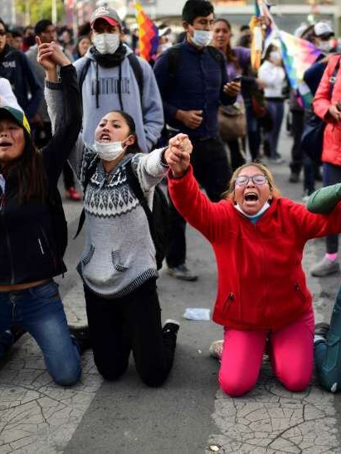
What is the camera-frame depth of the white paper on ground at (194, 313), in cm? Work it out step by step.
Edge pixels: (182, 315), (210, 315)
True span across the line of sight ≈ 20.9 cm
Apparent span = 210 - 182 = 28 px
Focal length ≈ 690 px
Distance from the camera = focal length · true span / apparent span = 690 · 20.9 / 28 = 515.0 cm
